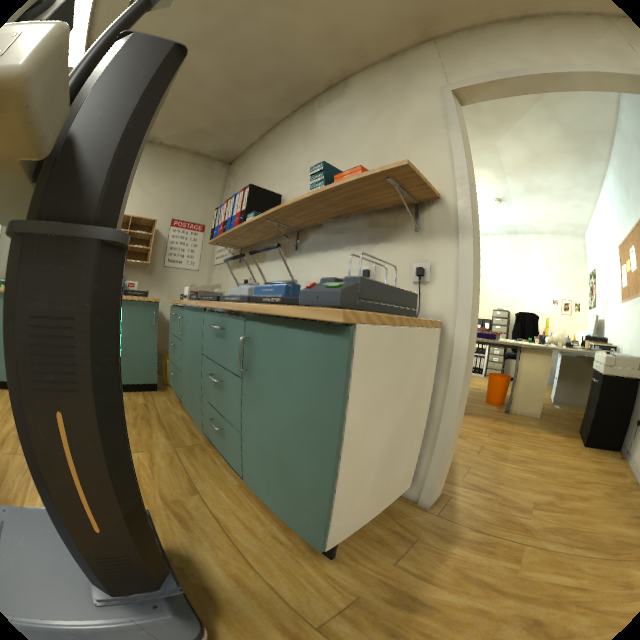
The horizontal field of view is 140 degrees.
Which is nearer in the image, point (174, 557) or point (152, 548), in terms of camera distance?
point (152, 548)

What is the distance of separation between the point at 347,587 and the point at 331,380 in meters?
0.71

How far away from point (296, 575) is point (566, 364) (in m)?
3.48

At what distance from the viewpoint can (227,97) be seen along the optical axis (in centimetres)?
161.0

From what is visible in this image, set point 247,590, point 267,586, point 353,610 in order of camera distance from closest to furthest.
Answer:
point 353,610 < point 247,590 < point 267,586

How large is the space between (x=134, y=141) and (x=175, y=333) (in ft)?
5.98

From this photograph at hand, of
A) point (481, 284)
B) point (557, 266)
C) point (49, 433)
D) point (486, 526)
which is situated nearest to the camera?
point (49, 433)

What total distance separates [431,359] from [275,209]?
1.10m

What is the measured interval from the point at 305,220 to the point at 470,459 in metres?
1.85

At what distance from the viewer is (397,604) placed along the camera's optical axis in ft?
1.38

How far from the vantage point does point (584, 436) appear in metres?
1.19

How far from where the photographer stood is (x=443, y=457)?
2.967 ft

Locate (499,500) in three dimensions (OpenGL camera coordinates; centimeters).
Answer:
(90.2, -90.7, -86.7)

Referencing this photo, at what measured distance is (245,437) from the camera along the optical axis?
921 mm

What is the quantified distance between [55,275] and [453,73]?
5.820 feet

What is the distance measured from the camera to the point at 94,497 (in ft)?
0.68

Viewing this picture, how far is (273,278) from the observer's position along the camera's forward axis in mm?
1881

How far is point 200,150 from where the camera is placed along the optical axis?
2.45 m

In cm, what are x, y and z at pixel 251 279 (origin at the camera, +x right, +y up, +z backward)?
(-57.7, 34.1, -213.0)

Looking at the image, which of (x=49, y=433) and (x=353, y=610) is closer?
(x=49, y=433)

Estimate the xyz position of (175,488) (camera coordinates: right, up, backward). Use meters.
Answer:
(-0.660, -0.769, -0.890)

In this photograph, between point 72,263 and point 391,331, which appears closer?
point 72,263

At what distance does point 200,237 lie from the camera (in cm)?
274.6
